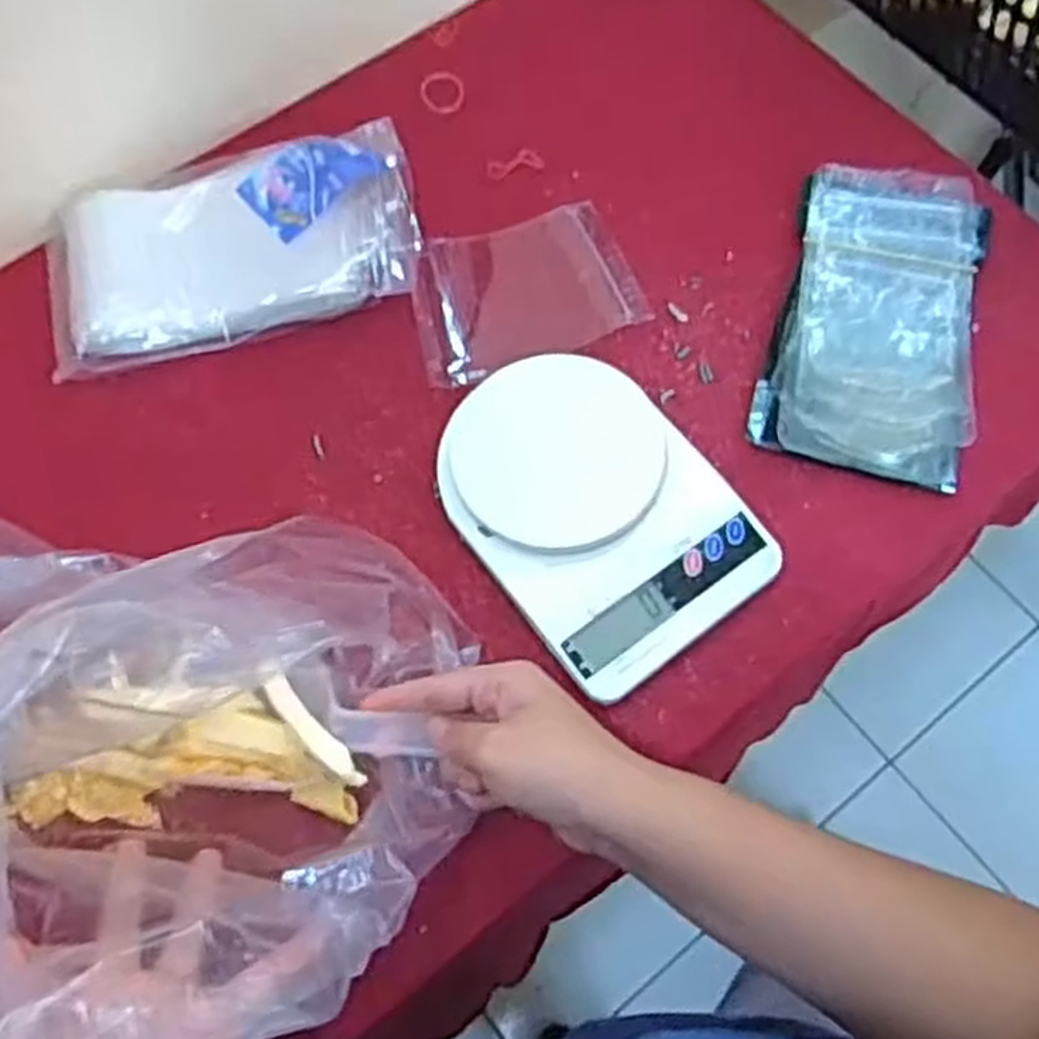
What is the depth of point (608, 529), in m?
0.52
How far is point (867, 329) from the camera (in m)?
0.59
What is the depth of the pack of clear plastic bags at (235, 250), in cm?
61.2
